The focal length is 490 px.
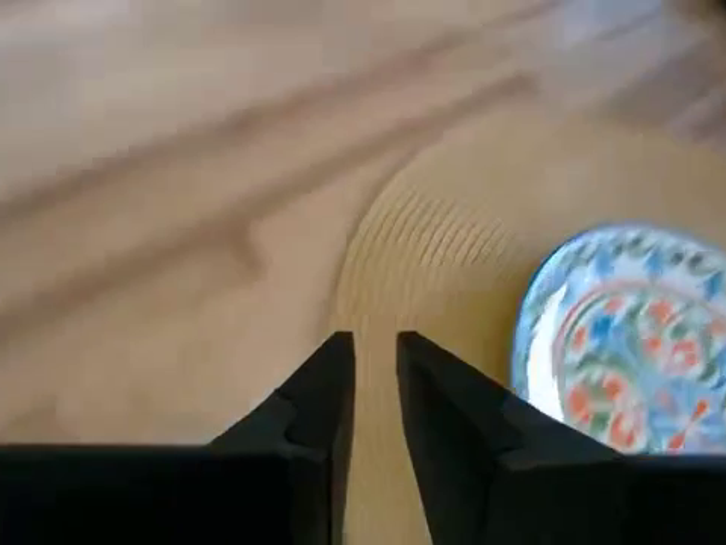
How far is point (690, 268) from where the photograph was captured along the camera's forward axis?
297 millimetres

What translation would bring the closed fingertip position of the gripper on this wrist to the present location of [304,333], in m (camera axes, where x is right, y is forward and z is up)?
(-0.028, 0.105, -0.007)

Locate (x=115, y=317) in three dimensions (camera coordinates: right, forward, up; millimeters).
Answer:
(-101, 192, -18)

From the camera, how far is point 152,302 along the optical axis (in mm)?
199

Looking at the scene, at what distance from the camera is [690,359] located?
0.280 meters

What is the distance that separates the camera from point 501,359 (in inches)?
9.49

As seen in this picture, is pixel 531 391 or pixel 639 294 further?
pixel 639 294

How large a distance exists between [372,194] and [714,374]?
0.212m

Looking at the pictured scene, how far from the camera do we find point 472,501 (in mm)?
64

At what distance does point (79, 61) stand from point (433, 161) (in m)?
0.199

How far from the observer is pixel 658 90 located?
416mm

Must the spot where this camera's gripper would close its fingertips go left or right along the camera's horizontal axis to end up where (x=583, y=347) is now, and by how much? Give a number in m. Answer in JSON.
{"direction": "right", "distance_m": 0.110}

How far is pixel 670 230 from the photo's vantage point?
0.334 m

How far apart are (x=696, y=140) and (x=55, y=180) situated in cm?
44.2

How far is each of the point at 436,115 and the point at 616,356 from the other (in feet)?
0.570

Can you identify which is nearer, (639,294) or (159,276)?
(159,276)

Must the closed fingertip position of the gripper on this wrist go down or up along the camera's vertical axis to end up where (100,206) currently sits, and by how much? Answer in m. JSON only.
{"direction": "up", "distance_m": 0.050}

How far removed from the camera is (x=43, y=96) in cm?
22.7

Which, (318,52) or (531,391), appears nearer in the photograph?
(531,391)

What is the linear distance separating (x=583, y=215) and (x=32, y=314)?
0.298m

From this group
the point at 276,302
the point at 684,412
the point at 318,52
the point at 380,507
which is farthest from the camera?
the point at 318,52

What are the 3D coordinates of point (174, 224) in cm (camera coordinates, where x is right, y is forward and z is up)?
(-8.7, 21.9, 2.2)

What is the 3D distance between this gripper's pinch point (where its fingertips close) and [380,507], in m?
0.106

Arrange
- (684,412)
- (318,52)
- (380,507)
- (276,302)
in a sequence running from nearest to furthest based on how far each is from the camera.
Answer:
1. (380,507)
2. (276,302)
3. (684,412)
4. (318,52)

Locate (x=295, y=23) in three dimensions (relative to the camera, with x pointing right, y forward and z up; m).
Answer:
(-0.044, 0.312, 0.159)

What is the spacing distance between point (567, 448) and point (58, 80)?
27.4cm

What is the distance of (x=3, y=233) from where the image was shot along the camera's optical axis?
191mm
